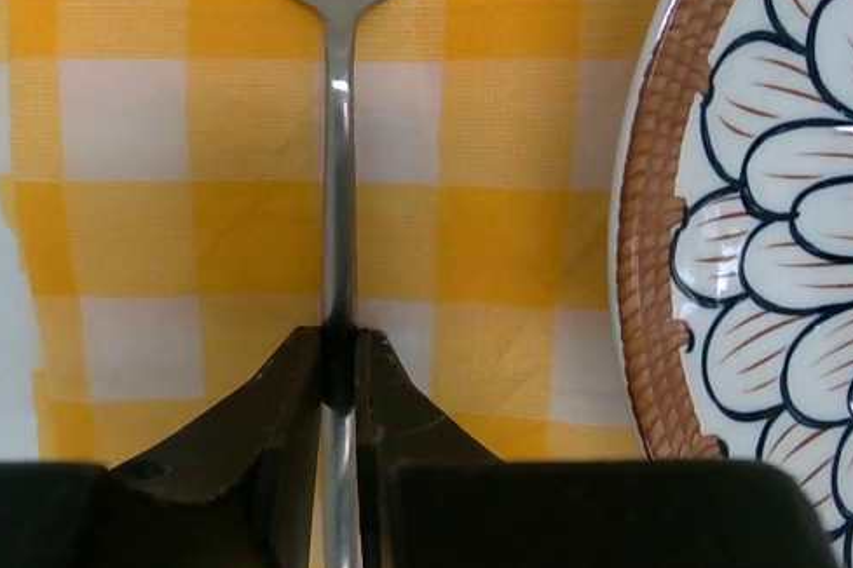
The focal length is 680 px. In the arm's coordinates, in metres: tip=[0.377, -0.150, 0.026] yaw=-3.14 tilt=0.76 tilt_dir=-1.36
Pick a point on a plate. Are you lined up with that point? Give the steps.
Plate: pixel (810, 187)
Spot straight below the gripper: (351, 340)
Gap right in the image ≈ 0.088 m
Gap up in the image ≈ 0.033 m
Image right, in the arm's axes = (cos(yaw), sin(yaw)) = (cos(-3.14), sin(-3.14)) = (-1.000, -0.002)
Image up, in the arm's axes = (-sin(yaw), cos(yaw)) = (0.002, -1.000)
Move = gap right * image right + gap up * image up = 0.088 * (-1.000, -0.002) + 0.033 * (0.002, -1.000) = (-0.088, -0.033) m
New position = tip + move = (0.377, -0.150) + (-0.088, -0.033) = (0.289, -0.183) m
Length of the move = sqrt((-0.088)^2 + (-0.033)^2) = 0.094 m
Lined up (within 0.02 m)? 0.094 >= 0.02, so no
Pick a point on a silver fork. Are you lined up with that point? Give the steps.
Silver fork: pixel (339, 100)
Spot straight below the gripper: (351, 340)
Gap right in the image ≈ 0.000 m
Gap up in the image ≈ 0.051 m
Image right, in the arm's axes = (cos(yaw), sin(yaw)) = (cos(-3.14), sin(-3.14)) = (-1.000, -0.002)
Image up, in the arm's axes = (-sin(yaw), cos(yaw)) = (0.002, -1.000)
Move = gap right * image right + gap up * image up = 0.000 * (-1.000, -0.002) + 0.051 * (0.002, -1.000) = (0.000, -0.051) m
New position = tip + move = (0.377, -0.150) + (0.000, -0.051) = (0.377, -0.201) m
Length of the move = sqrt(0.000^2 + (-0.051)^2) = 0.051 m
Lined up (within 0.02 m)? 0.051 >= 0.02, so no
